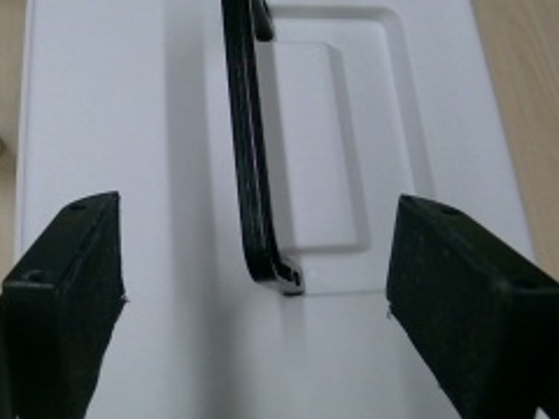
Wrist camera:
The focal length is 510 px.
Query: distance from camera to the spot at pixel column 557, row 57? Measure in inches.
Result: I'd say 16.5 inches.
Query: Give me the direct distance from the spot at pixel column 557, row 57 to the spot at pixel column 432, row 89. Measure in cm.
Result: It's about 27.5 centimetres.
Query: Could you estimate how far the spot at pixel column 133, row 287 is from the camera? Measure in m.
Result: 0.155 metres or so.
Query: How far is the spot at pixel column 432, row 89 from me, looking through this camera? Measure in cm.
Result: 20.3 centimetres from the camera.
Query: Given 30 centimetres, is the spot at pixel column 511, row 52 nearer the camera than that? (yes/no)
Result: no
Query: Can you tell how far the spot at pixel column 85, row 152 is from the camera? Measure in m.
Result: 0.163 metres, roughly.
